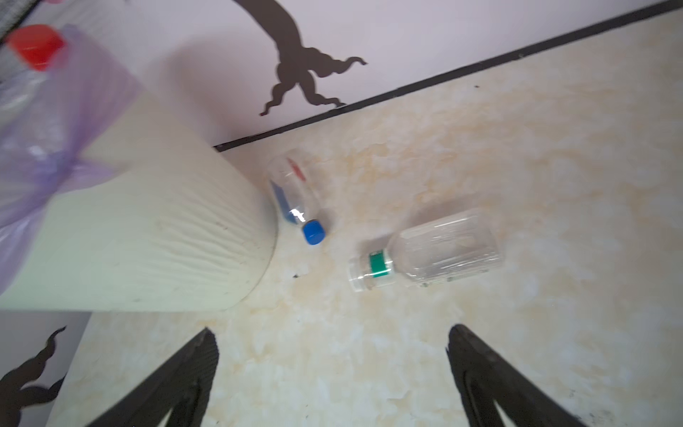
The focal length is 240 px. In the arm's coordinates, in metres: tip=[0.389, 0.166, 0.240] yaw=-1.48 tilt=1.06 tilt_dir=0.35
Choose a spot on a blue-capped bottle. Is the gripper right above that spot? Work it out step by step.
Blue-capped bottle: pixel (297, 203)
Spot straight below the gripper: (412, 347)
Error right in the image ≈ -0.126 m
Error up in the image ≈ 0.176 m
Image right, in the arm's axes = (cos(yaw), sin(yaw)) = (cos(-1.48), sin(-1.48)) = (0.091, -0.996)
Image up, in the arm's axes = (-sin(yaw), cos(yaw)) = (0.996, 0.091)
Move = error right · image right + error up · image up = -0.126 · (0.091, -0.996) + 0.176 · (0.996, 0.091) = (0.164, 0.142) m
Target = tip + move = (0.389, 0.166) + (0.164, 0.142) = (0.553, 0.308) m
Length of the move = √(0.164² + 0.142²) = 0.217 m
Lined up (within 0.02 m)? 0.217 ≥ 0.02, so no
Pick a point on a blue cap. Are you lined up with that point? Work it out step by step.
Blue cap: pixel (314, 232)
Spot straight below the gripper: (412, 347)
Error right in the image ≈ -0.105 m
Error up in the image ≈ 0.135 m
Image right, in the arm's axes = (cos(yaw), sin(yaw)) = (cos(-1.48), sin(-1.48)) = (0.091, -0.996)
Image up, in the arm's axes = (-sin(yaw), cos(yaw)) = (0.996, 0.091)
Move = error right · image right + error up · image up = -0.105 · (0.091, -0.996) + 0.135 · (0.996, 0.091) = (0.125, 0.117) m
Target = tip + move = (0.389, 0.166) + (0.125, 0.117) = (0.514, 0.283) m
Length of the move = √(0.125² + 0.117²) = 0.171 m
Lined up (within 0.02 m)? 0.171 ≥ 0.02, so no
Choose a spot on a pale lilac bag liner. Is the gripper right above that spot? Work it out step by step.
Pale lilac bag liner: pixel (89, 89)
Spot straight below the gripper: (412, 347)
Error right in the image ≈ -0.169 m
Error up in the image ≈ 0.159 m
Image right, in the arm's axes = (cos(yaw), sin(yaw)) = (cos(-1.48), sin(-1.48)) = (0.091, -0.996)
Image up, in the arm's axes = (-sin(yaw), cos(yaw)) = (0.996, 0.091)
Move = error right · image right + error up · image up = -0.169 · (0.091, -0.996) + 0.159 · (0.996, 0.091) = (0.143, 0.183) m
Target = tip + move = (0.389, 0.166) + (0.143, 0.183) = (0.532, 0.349) m
Length of the move = √(0.143² + 0.183²) = 0.232 m
Lined up (within 0.02 m)? 0.232 ≥ 0.02, so no
